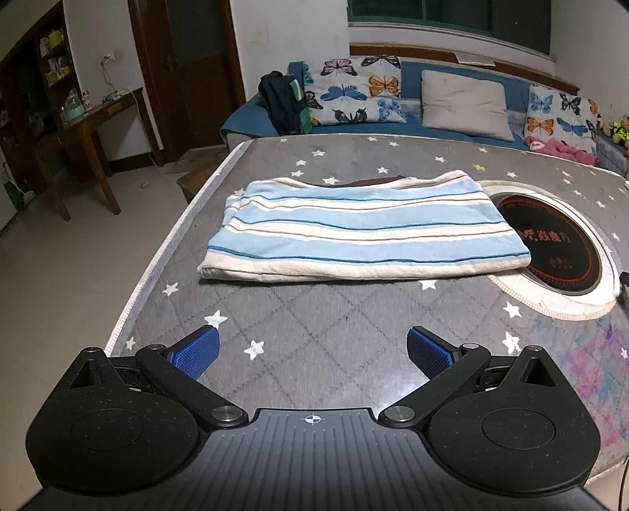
how much behind pixel <336, 486> is pixel <497, 166>
=> around 474 mm
Say the depth of the folded striped garment at <362, 228>. If something is missing from the image, reply none.
=> around 374 mm
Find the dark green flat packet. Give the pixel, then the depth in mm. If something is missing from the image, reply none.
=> none
Give me the depth of the round black induction plate. If something is missing from the image, reply none.
=> around 342 mm
